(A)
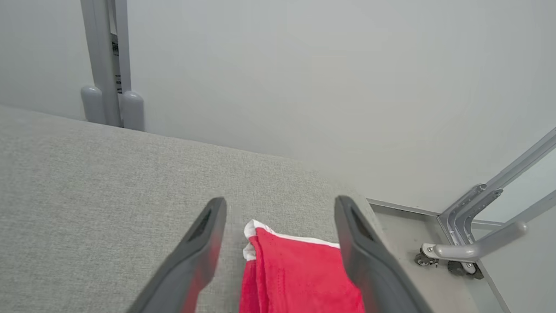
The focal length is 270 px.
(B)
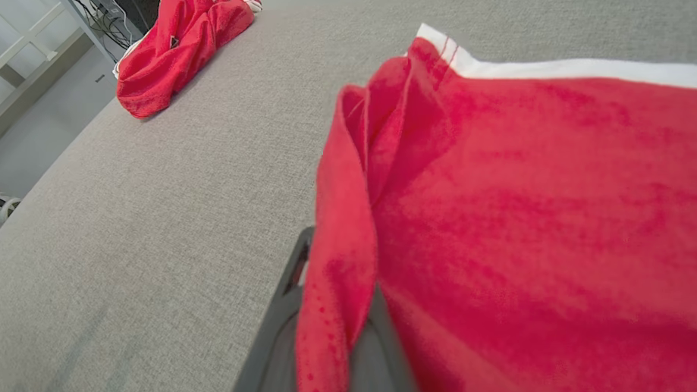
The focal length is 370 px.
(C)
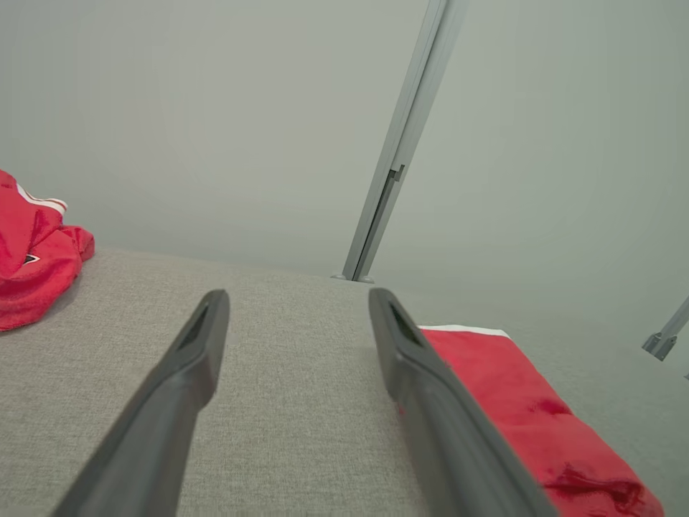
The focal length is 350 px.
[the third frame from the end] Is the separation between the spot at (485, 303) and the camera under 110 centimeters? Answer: yes
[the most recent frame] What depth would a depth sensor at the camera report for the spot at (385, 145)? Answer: ~70 centimeters
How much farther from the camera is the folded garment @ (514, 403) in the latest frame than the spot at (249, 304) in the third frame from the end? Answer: 10 centimeters
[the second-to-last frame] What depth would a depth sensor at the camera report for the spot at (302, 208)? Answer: ~21 centimeters
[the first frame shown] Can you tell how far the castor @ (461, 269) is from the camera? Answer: ~79 centimeters
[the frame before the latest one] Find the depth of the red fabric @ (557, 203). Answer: ~14 centimeters
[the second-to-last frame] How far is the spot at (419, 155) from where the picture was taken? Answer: ~16 centimeters
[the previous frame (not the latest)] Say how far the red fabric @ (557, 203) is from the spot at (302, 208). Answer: ~12 centimeters
